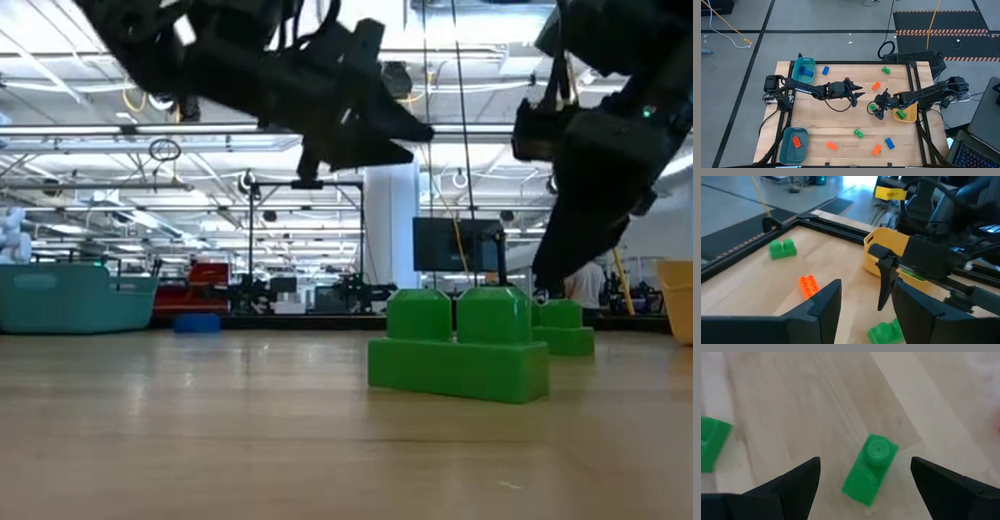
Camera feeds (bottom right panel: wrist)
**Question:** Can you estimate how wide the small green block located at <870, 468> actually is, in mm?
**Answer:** roughly 29 mm

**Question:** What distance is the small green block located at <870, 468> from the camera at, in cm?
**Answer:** That's 12.7 cm.

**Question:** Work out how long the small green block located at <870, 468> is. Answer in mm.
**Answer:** 57 mm.

